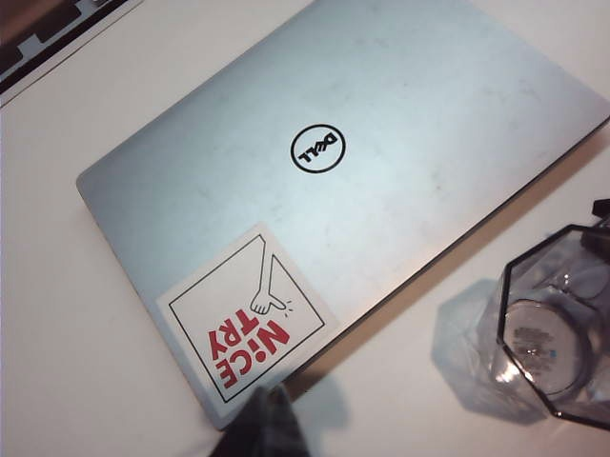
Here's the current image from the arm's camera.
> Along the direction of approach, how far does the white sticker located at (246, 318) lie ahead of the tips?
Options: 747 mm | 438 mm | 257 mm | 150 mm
150 mm
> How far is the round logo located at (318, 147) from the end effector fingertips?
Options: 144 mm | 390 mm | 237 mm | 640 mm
237 mm
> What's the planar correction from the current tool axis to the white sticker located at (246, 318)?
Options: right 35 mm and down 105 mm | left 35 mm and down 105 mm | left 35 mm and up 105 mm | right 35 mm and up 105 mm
left 35 mm and down 105 mm
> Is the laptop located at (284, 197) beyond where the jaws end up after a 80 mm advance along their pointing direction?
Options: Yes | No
Yes
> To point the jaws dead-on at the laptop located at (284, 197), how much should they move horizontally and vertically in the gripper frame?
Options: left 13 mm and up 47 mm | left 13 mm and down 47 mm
left 13 mm and down 47 mm
